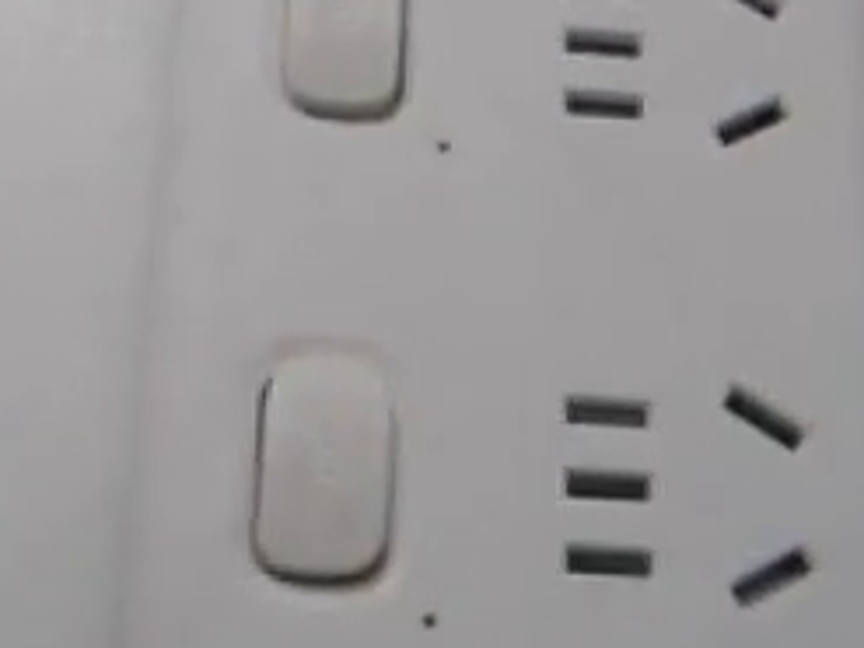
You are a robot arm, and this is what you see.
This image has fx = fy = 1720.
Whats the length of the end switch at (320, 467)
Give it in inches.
0.8
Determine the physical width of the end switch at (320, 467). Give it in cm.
1.2
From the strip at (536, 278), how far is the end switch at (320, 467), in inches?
1.0
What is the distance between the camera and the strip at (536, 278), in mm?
155
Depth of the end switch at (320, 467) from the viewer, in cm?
14.6
